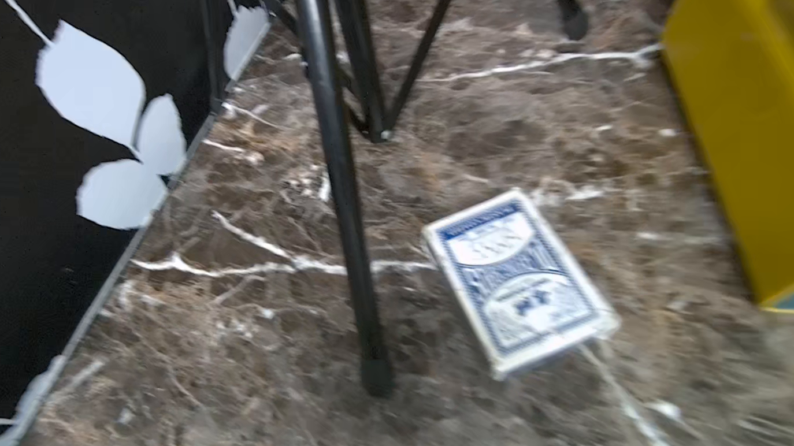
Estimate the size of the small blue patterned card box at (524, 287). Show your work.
True span ≈ 9.2 cm
Opposite edges: (481, 202), (559, 354)
Span in the image = √((559 − 481)² + (354 − 202)²) = 171 px
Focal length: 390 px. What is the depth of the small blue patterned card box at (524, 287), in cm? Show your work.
Distance from the camera = focal length × true span ÷ span in the image = 390 × 9.2 ÷ 171 = 21.0 cm
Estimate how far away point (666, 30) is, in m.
0.280
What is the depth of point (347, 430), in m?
0.214
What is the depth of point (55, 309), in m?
0.309
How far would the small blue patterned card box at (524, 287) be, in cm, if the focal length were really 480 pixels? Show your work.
Distance from the camera = focal length × true span ÷ span in the image = 480 × 9.2 ÷ 171 = 25.8 cm
